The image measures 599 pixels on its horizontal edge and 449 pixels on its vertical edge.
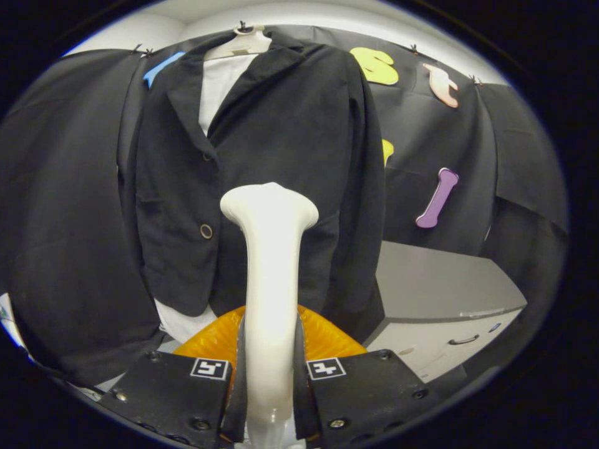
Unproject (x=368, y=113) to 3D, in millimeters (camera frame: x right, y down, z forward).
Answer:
(110, -188, 243)

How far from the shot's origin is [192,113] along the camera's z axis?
0.728ft

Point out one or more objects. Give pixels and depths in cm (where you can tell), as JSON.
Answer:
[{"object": "white shirt", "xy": [218, 86], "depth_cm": 23.0}, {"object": "pale hanger", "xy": [243, 42]}, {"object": "grey cabinet", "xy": [443, 292]}, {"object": "black jacket", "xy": [256, 174], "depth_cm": 25.2}, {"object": "garment steamer", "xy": [271, 274], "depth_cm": 11.7}]

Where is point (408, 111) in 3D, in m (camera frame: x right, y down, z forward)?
(0.426, -0.475, 0.543)

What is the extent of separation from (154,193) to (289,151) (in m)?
0.234

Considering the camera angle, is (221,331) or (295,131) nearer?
(221,331)

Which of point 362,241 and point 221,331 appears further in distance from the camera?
point 362,241

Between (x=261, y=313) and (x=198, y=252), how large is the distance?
215 millimetres

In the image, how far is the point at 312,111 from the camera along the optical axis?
9.09 inches

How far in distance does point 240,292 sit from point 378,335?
0.232m

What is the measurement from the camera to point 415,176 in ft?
2.105

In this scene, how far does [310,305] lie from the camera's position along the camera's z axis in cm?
27.7

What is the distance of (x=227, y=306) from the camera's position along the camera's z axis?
11.01 inches

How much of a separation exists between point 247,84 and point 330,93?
118mm

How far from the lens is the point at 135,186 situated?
290mm

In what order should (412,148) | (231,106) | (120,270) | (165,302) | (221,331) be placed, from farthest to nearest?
(120,270) > (412,148) > (165,302) > (231,106) > (221,331)

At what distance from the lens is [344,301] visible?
0.326m

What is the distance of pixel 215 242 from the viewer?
0.874ft
